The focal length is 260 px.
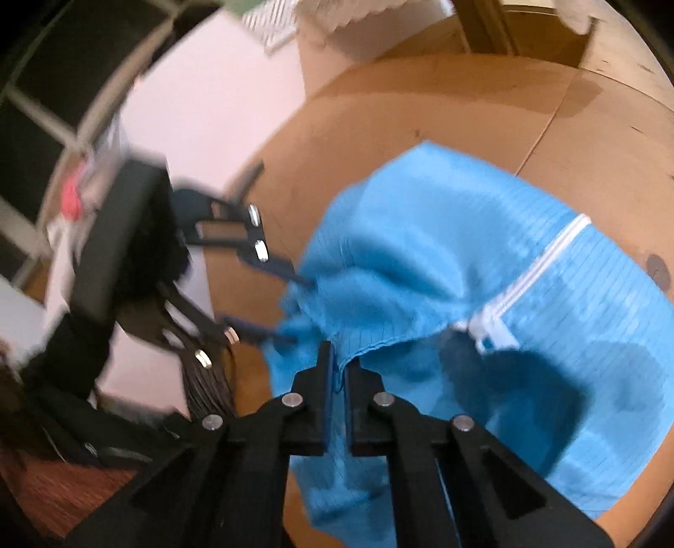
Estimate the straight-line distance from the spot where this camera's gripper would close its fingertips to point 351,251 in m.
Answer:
0.078

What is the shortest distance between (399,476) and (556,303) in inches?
4.37

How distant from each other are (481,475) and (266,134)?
2.766 feet

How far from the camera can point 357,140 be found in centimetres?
37.4

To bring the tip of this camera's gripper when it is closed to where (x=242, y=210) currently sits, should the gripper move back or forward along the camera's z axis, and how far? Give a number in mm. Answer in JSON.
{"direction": "forward", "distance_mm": 50}

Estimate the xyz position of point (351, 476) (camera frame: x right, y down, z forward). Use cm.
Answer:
(0.9, 12.5, 13.3)

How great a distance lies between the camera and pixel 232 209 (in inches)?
6.98

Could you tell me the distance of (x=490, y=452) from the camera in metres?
0.051

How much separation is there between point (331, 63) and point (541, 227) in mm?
832

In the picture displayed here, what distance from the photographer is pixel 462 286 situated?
0.137m

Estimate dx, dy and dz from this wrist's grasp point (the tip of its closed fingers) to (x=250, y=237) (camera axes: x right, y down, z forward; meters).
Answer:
(-0.066, -0.069, 0.052)

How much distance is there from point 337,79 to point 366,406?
869 millimetres

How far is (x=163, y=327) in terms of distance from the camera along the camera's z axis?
0.152 metres

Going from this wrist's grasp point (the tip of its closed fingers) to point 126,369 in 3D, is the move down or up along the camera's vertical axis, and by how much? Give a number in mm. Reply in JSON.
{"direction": "down", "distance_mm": 154}

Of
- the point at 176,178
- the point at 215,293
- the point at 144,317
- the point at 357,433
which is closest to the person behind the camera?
the point at 357,433

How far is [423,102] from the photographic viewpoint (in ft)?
1.050

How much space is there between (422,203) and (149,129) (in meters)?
0.739

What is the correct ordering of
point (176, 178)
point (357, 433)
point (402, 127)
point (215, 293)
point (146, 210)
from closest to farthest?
point (357, 433)
point (146, 210)
point (402, 127)
point (215, 293)
point (176, 178)

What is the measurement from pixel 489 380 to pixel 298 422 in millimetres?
93

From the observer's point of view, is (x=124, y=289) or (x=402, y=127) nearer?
(x=124, y=289)

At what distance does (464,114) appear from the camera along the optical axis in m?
0.260

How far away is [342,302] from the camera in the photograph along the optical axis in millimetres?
167

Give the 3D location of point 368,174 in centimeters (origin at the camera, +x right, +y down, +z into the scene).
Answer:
(3.9, -13.9, 31.7)

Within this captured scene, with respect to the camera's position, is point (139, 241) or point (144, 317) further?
point (144, 317)

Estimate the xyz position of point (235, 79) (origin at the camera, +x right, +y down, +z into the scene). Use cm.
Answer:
(-28.8, -56.7, 52.2)

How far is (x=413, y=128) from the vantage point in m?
0.305
